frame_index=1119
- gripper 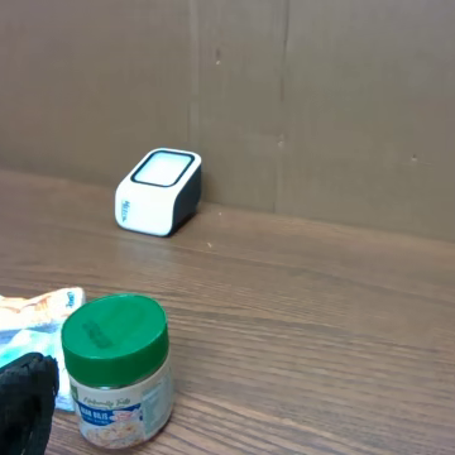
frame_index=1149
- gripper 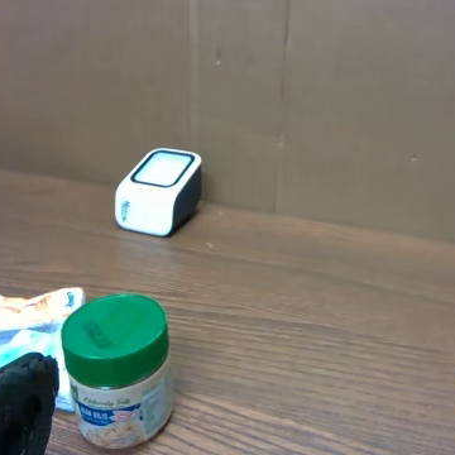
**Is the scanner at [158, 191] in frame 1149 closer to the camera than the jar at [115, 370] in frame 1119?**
No.

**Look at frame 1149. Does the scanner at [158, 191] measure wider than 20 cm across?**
No.

